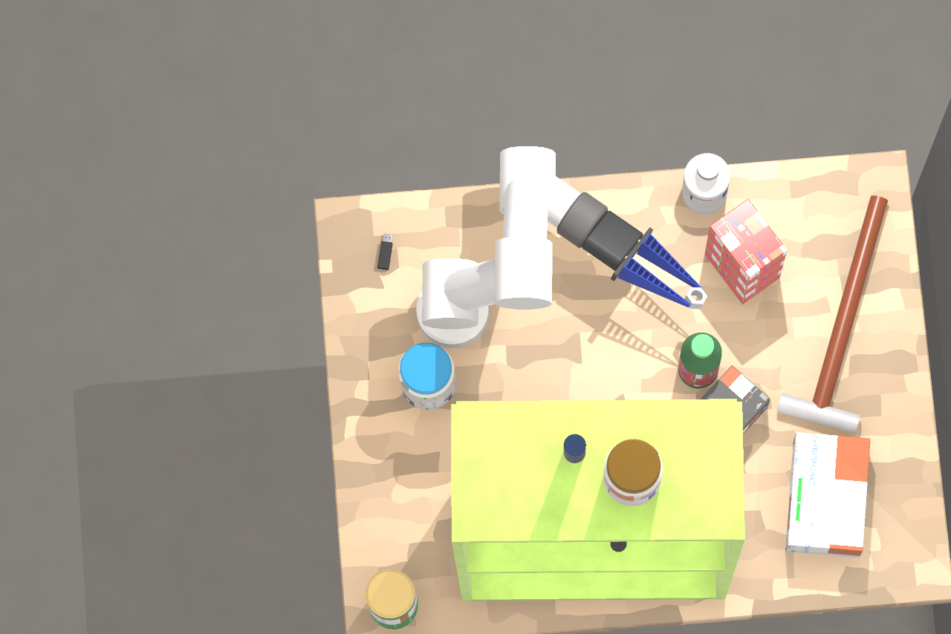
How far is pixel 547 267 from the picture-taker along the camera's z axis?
4.845m

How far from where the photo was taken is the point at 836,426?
5.052 meters

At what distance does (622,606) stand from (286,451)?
86.5cm

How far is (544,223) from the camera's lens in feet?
16.180

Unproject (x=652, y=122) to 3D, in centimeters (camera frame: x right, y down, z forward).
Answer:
(27.7, -30.5, 581.2)

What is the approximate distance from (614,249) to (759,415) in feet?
1.016

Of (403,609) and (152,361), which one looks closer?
(403,609)

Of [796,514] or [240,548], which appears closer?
[796,514]

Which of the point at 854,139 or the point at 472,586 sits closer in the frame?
the point at 472,586

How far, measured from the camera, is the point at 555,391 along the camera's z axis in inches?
200.39

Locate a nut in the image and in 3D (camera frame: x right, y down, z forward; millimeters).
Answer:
[698, 293], at (299, -31, 5005)

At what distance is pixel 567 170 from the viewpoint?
5.799 metres

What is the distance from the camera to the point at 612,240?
16.405ft

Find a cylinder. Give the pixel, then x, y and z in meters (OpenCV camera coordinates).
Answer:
(574, 448), at (0.119, 0.159, 4.476)

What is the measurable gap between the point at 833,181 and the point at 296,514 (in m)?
1.065

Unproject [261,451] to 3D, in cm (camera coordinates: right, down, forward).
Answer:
(-32.9, 20.7, 571.6)

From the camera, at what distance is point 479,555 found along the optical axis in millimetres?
4768

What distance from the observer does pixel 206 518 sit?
224.24 inches

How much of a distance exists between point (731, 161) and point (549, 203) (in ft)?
2.805
